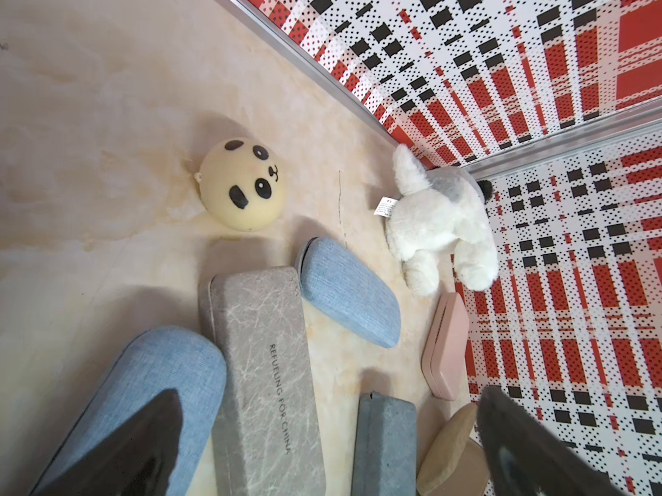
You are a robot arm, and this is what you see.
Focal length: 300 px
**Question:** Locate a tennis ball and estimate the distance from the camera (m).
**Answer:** I can't find the tennis ball in this picture.

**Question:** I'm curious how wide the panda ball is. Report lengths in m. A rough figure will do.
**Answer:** About 0.07 m.

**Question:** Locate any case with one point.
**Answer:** [450, 452]

